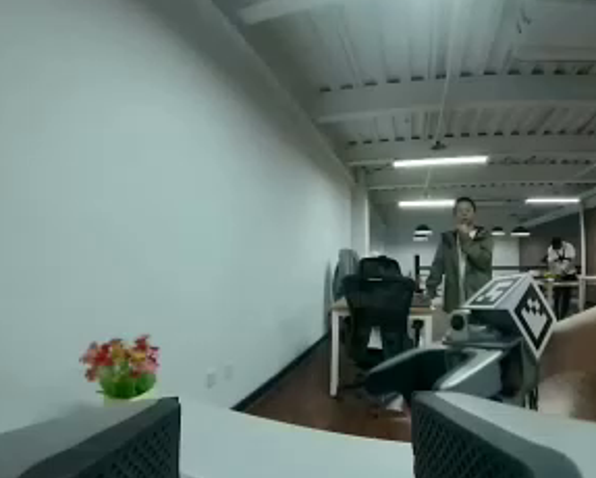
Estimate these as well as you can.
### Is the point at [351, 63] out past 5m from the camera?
No.

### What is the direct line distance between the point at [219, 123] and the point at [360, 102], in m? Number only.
1.90

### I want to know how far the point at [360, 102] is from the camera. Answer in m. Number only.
3.15

